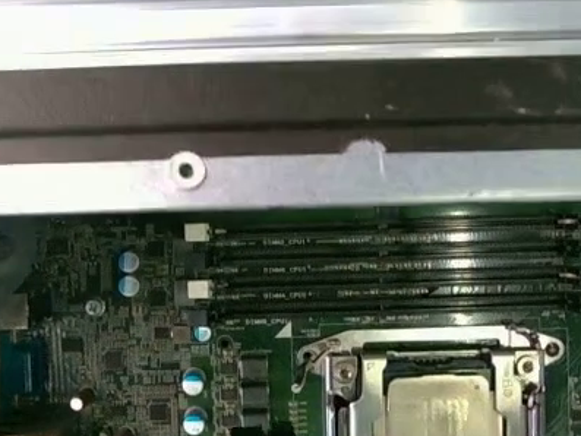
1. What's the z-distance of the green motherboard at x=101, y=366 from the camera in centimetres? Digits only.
21.6
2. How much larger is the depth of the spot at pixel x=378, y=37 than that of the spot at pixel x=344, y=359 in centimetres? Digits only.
3.8
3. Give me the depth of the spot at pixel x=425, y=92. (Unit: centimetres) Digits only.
7.5
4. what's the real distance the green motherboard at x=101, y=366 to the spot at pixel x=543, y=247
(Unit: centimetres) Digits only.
17.5
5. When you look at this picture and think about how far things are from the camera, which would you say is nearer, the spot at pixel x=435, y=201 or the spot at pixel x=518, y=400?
spot at pixel x=435, y=201
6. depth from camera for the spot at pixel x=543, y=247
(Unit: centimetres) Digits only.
23.1
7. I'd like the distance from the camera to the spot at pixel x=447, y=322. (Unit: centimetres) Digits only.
22.9
